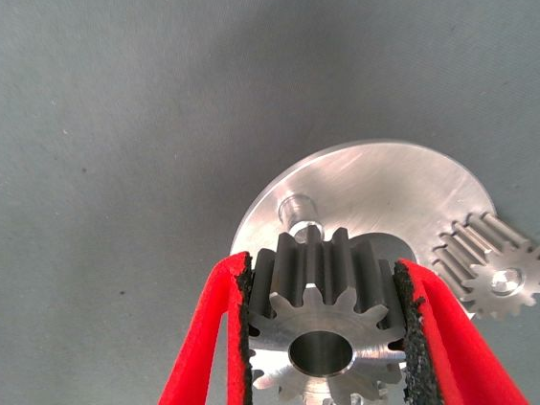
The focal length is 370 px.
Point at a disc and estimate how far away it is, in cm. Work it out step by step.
Pixel: (404, 190)
Edges: (257, 197), (493, 206)
Span in the image = √((493 - 257)² + (206 - 197)²) = 236 px
Actual span ≈ 11.0 cm
Depth = focal length · actual span / span in the image = 370 · 11.0 / 236 = 17.2 cm
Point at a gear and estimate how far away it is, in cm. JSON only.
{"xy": [493, 268], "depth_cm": 15.2}
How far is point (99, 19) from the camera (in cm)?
13.1
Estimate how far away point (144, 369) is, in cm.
19.1
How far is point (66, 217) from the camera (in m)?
0.155
